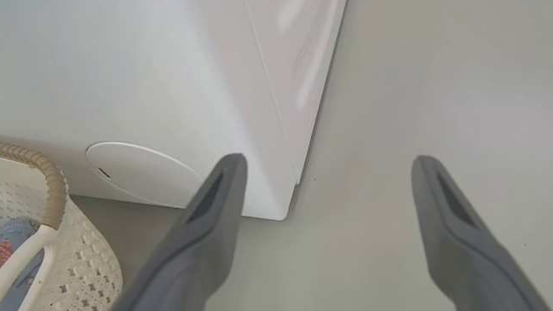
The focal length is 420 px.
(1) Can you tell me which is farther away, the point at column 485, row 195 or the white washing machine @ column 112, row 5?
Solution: point at column 485, row 195
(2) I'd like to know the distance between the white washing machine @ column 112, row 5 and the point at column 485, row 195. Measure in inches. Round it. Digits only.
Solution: 14
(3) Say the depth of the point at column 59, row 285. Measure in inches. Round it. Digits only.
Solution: 12
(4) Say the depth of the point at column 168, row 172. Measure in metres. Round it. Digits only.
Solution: 0.36
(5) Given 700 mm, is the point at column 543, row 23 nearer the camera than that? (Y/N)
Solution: Y
